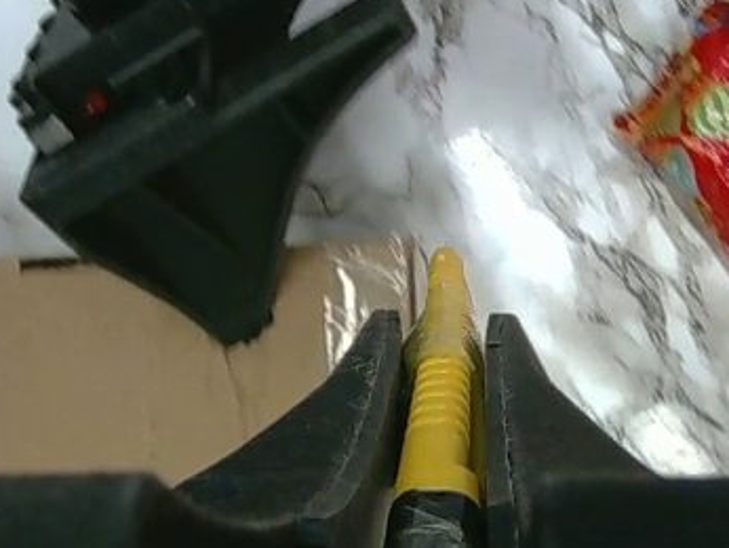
The spot at (384, 492) and the spot at (60, 247) differ in depth, and the closer of them is the spot at (384, 492).
The spot at (201, 180) and the spot at (677, 207) differ in depth, and the closer of them is the spot at (201, 180).
Measured from the camera, the spot at (521, 287) is 30 centimetres away.
From where the picture was taken, the spot at (300, 378) is about 25 centimetres away.
The photo places the spot at (715, 85) at a depth of 27 centimetres.
The 3D distance between the spot at (60, 247) and the spot at (300, 378) comes to 14 centimetres.
The spot at (521, 287) and the spot at (677, 207) sit about 7 centimetres from each other.
In the real scene, the spot at (201, 180) and the spot at (715, 85) are separated by 17 centimetres, point to point.
